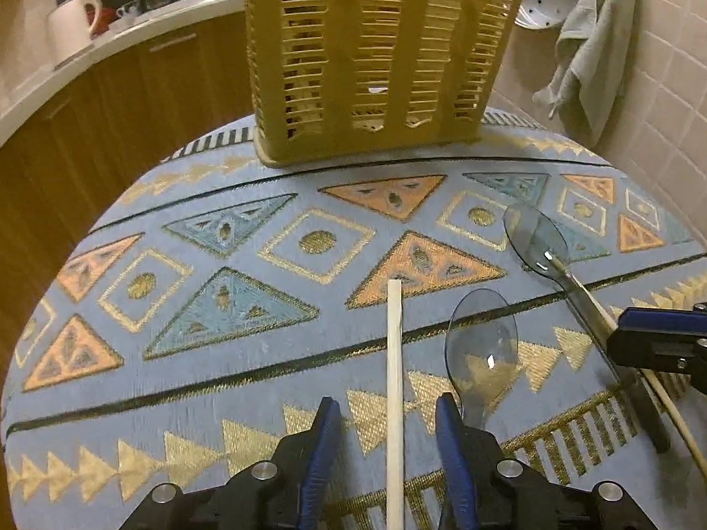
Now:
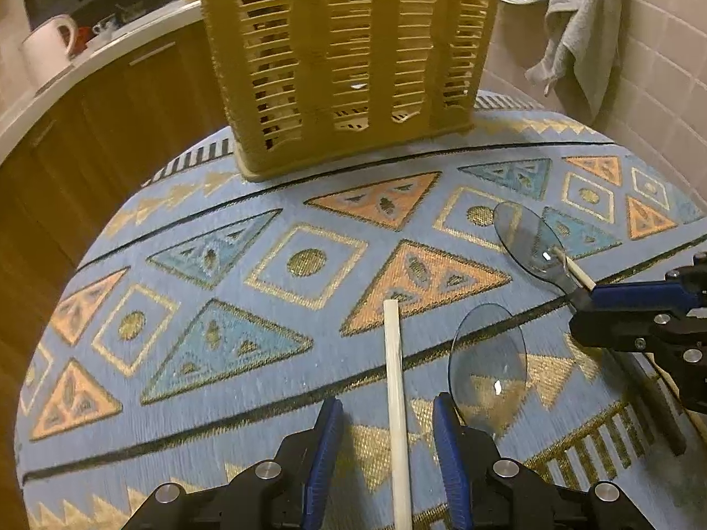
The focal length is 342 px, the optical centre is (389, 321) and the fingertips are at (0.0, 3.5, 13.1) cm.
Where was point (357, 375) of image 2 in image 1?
[359, 344]
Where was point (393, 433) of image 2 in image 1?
[390, 404]
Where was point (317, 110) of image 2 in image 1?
[338, 107]
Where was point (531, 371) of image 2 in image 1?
[522, 356]
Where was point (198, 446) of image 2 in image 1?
[197, 401]
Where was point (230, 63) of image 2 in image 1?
[264, 53]
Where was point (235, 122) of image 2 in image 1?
[260, 110]
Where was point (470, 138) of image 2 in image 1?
[476, 149]
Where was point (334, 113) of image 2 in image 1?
[354, 111]
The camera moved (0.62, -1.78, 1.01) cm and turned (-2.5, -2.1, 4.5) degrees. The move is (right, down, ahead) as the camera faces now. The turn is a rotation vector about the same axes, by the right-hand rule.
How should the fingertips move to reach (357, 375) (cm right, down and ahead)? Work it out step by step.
Match in image 1: (359, 344)
Lens distortion: small
Corrected for the turn = (359, 344) rotated by (2.5, 2.1, -4.5) degrees = (373, 331)
Shift in y = 331 - 375 = -44 px
Pixels from centre = 331 - 321 = 10 px
Depth = (focal length * move down - pixels from centre * move ahead) / shift = (342 * (-1.78) - 10 * 1.01) / (-44) = (-608.76 - 10.1) / (-44) = -618.86 / (-44) = 14.1 cm
Right of the camera = (x - centre x) * depth / focal length = (357 - 389) * 14.1 / 342 = -1.3 cm
Down from the camera = (y - centre y) * depth / focal length = (375 - 321) * 14.1 / 342 = 2.2 cm
Offset = (right, down, depth) - fingertips = (-1.3, 2.2, 14.1) - (0.0, 3.5, 13.1) = (-1.3, -1.3, 1.0) cm
If I closed now, would that point be between the fingertips? maybe
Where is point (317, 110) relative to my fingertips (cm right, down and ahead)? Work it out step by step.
Match in image 1: (338, 107)
Lens distortion: too large to triangulate
Depth: about 17.4 cm
Right of the camera: about -4.3 cm
Down from the camera: about -12.7 cm
Offset = (right, down, depth) - fingertips = (-4.3, -12.7, 17.4) - (0.0, 3.5, 13.1) = (-4.3, -16.2, 4.3) cm
If I closed now, would that point be between the fingertips? no
